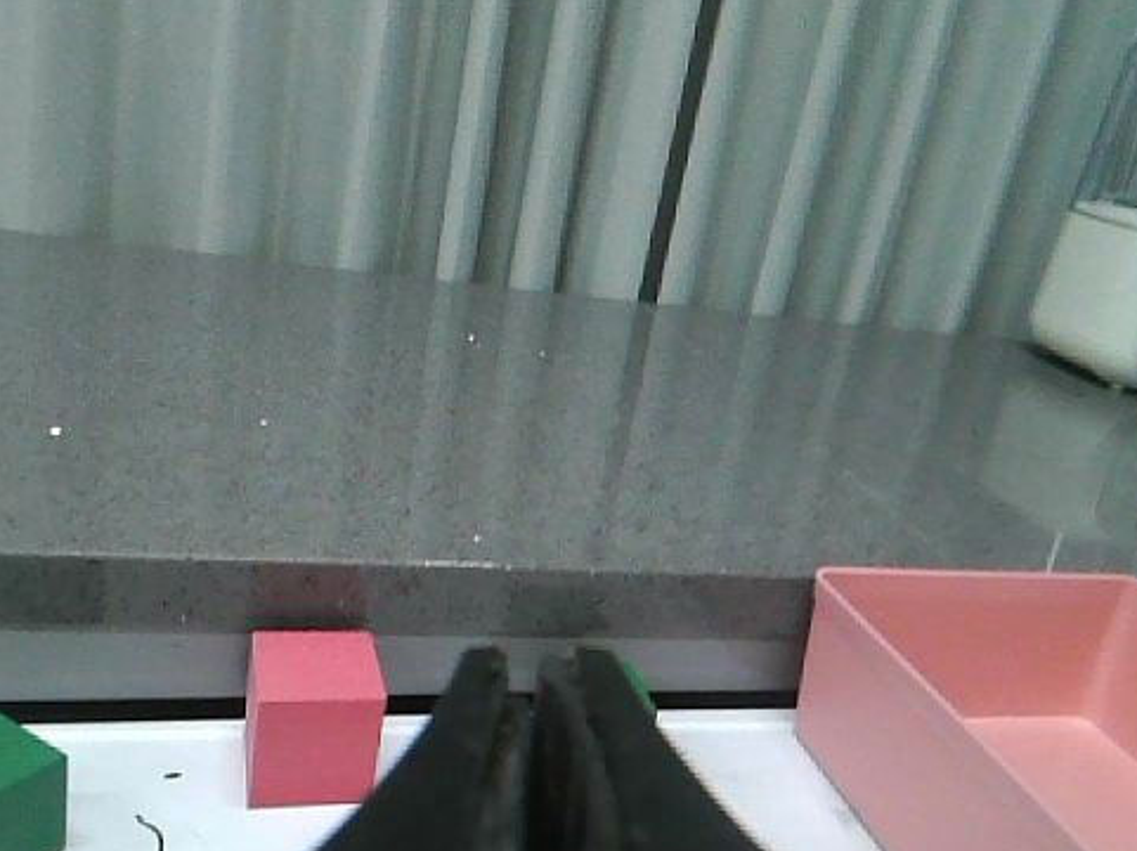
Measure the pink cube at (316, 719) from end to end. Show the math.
Actual span ≈ 8.2 cm
Opposite edges: (316, 632), (316, 802)
Span in pixels = 802 - 632 = 170 px
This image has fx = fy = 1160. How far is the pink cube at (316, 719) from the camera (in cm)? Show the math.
Distance from the camera = focal length * actual span / span in pixels = 1160 * 8.2 / 170 = 56.0 cm
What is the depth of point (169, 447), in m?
0.692
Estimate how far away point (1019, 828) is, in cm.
49.3
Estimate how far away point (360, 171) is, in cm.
112.0
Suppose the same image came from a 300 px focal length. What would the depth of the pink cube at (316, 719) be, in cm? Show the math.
Distance from the camera = focal length * actual span / span in pixels = 300 * 8.2 / 170 = 14.5 cm
